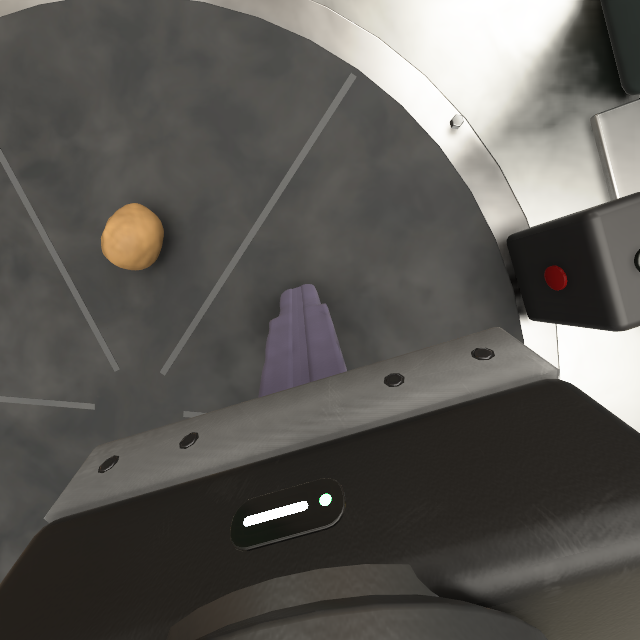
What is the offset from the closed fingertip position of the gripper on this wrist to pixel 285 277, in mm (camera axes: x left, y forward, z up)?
(11, 3, 17)

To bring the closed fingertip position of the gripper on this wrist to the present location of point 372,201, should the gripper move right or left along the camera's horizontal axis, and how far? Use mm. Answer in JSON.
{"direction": "right", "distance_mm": 43}

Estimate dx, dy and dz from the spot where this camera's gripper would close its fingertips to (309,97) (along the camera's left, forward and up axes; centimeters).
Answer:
(-0.5, -0.7, 12.4)

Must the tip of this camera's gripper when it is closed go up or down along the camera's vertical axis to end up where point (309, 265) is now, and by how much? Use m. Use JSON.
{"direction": "up", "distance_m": 0.025}

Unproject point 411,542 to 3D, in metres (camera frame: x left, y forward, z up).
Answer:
(-0.012, 0.039, -0.029)

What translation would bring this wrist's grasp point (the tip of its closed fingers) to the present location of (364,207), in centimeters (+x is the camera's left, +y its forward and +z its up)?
(-3.8, -0.2, 6.0)

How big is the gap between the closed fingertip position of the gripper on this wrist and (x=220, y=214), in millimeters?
76

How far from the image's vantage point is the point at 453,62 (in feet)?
0.696

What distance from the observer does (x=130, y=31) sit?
178 mm

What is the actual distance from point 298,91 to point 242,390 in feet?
0.617

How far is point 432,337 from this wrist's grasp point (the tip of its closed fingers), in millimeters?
85

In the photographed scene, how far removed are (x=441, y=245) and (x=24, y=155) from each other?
0.266m

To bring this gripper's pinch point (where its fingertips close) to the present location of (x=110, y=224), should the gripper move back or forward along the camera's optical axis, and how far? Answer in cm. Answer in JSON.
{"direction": "back", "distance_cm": 2.6}

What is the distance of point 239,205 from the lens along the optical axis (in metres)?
0.185

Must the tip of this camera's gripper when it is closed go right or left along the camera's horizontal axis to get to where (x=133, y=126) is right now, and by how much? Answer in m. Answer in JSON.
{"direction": "left", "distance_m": 0.104}

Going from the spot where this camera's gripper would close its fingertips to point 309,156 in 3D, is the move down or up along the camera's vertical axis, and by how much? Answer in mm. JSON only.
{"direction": "up", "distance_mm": 90}

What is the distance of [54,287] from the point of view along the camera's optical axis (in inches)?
7.58

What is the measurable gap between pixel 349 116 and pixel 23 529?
35.2cm

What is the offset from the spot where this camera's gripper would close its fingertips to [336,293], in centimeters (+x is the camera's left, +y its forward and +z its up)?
(-2.1, 0.3, 0.7)

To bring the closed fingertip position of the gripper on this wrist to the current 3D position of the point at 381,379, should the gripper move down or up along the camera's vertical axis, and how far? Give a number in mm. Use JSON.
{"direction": "down", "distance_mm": 24}
